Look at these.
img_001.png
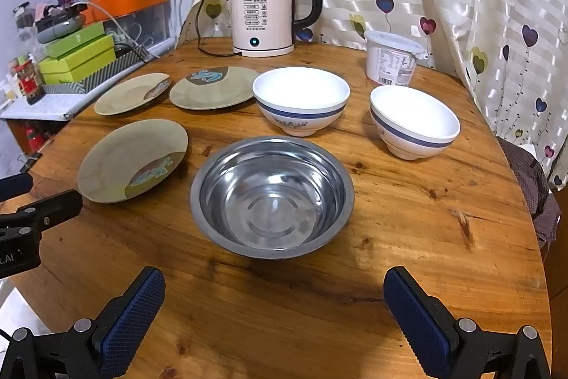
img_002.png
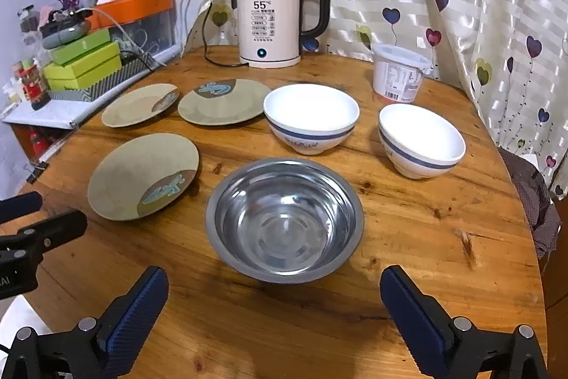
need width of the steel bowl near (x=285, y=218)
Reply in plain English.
I'd say 12.9 cm.
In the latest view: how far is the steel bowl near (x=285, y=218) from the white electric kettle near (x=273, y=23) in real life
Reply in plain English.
Somewhere around 42.6 cm.
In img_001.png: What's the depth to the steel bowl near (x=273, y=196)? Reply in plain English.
Roughly 24.7 cm.
